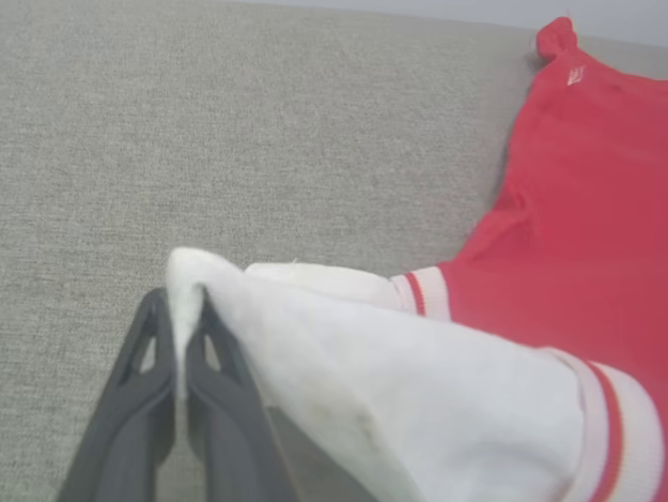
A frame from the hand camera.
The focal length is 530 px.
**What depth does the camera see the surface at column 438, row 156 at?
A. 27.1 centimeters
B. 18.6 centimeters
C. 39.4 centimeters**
A

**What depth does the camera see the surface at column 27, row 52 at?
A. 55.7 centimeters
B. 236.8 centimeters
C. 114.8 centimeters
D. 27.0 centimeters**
D

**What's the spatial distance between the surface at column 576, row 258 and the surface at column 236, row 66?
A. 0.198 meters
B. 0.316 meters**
A

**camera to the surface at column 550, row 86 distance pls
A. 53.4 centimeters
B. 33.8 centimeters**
B

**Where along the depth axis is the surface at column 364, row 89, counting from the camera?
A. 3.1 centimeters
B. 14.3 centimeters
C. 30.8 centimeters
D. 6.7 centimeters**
C

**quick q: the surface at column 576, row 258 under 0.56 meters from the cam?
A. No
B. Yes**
B

